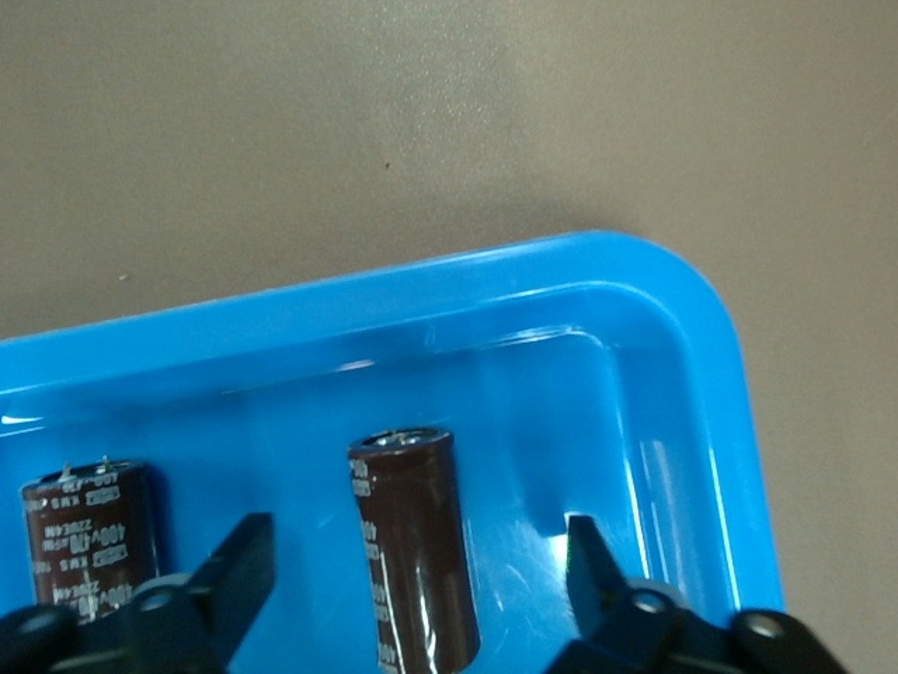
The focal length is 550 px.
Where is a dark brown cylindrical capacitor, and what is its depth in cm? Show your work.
Position in the image: (403, 469)
Edges: (368, 559), (464, 546)
Apparent size = √((464 - 368)² + (559 - 546)²) = 97 px
Actual size ≈ 2.6 cm
Distance from the camera = focal length × actual size / apparent size = 550 × 2.6 / 97 = 14.7 cm
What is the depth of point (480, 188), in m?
0.17
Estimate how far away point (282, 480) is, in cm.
16.7
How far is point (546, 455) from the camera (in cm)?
16.5
